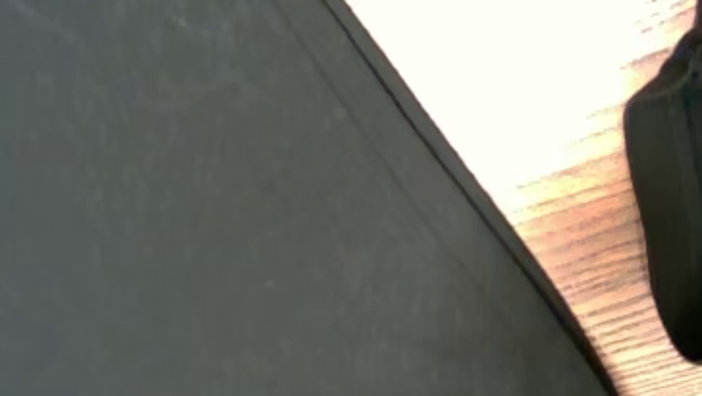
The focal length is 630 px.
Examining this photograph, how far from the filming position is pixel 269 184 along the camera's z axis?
0.267m

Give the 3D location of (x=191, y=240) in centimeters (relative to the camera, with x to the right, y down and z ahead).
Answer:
(-7.1, 2.0, 28.5)

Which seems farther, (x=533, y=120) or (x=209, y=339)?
(x=209, y=339)

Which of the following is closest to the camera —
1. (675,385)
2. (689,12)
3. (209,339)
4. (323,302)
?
(689,12)

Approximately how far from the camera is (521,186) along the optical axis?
0.232 metres

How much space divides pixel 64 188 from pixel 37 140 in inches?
1.01

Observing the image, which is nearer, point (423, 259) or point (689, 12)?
point (689, 12)

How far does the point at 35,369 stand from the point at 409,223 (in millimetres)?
221

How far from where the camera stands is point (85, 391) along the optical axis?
1.058 feet

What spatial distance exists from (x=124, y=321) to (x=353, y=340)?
118 millimetres

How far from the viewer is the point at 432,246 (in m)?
0.248

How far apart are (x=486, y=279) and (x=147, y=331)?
0.544 feet

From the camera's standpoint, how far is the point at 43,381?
331 millimetres

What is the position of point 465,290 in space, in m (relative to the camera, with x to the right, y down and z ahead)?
(0.046, 0.037, 0.246)

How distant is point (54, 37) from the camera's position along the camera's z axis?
289 mm

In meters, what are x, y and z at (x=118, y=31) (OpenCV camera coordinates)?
(-0.099, -0.071, 0.278)

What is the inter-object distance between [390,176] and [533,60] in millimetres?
69

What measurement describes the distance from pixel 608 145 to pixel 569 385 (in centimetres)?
9.4

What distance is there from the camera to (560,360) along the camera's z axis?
9.39 inches

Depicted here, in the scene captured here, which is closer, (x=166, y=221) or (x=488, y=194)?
(x=488, y=194)

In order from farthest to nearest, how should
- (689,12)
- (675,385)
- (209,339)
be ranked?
(209,339) → (675,385) → (689,12)

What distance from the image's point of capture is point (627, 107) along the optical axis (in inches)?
8.31

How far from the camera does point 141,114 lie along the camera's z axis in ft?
0.923
